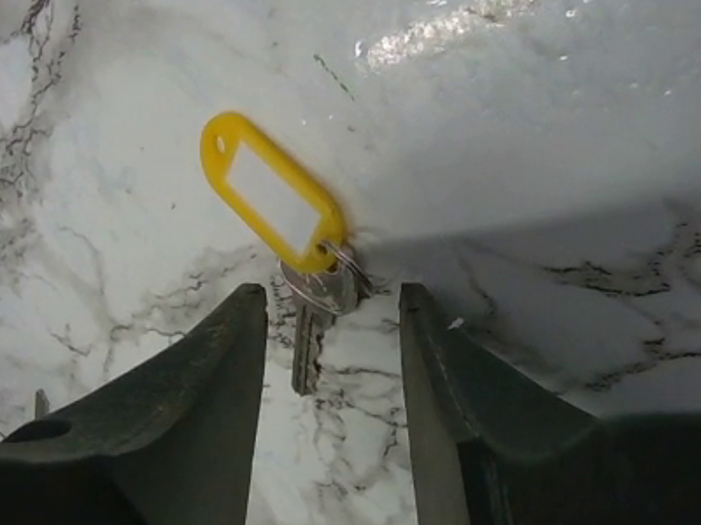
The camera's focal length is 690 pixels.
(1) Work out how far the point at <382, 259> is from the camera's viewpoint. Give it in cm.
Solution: 15
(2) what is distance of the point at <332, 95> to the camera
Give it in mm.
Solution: 145
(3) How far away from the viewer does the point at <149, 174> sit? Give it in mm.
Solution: 199
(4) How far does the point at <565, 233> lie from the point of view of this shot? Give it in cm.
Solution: 12
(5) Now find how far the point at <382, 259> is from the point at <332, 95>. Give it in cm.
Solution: 4
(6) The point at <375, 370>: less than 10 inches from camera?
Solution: Yes.
